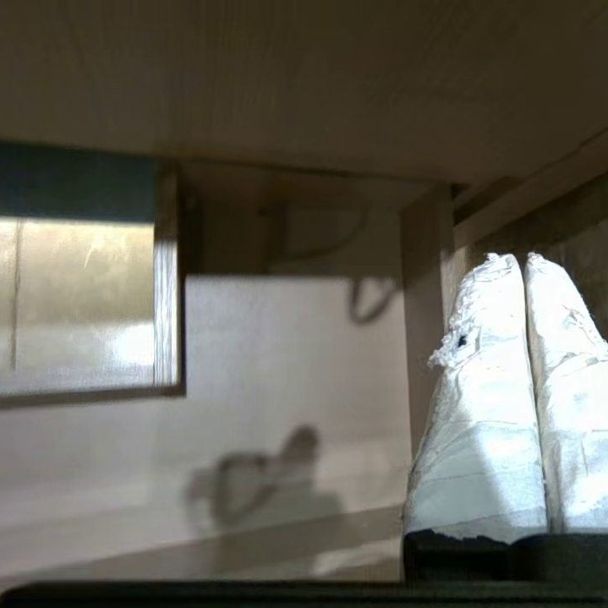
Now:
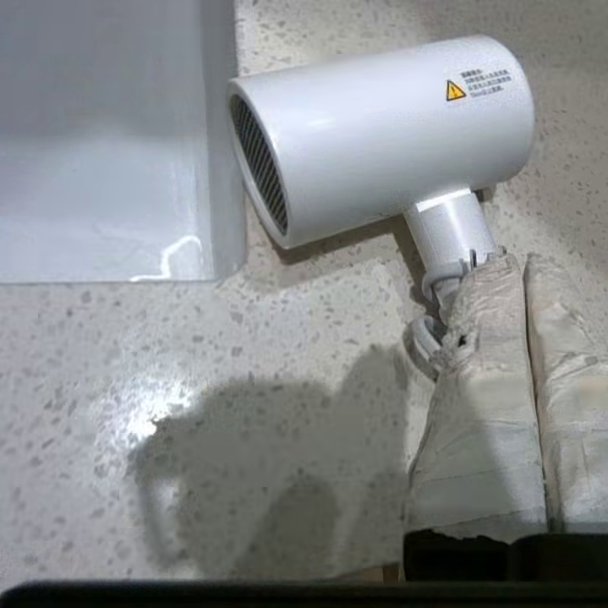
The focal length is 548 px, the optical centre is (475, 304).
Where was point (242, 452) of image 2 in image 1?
out of view
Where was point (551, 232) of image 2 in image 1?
out of view
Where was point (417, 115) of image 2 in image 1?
out of view
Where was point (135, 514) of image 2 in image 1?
out of view
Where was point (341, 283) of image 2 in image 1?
out of view
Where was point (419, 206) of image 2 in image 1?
out of view
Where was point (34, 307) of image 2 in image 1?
out of view
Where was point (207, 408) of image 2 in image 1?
out of view
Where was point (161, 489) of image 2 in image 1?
out of view
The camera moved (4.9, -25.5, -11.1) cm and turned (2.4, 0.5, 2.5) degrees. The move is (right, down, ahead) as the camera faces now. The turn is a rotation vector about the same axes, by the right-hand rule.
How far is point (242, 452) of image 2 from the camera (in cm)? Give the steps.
In image 1: out of view, so can't triangulate
Depth by eye ≈ 22.4 cm
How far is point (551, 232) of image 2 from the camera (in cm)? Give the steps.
In image 1: out of view, so can't triangulate
Depth by eye ≈ 31.8 cm
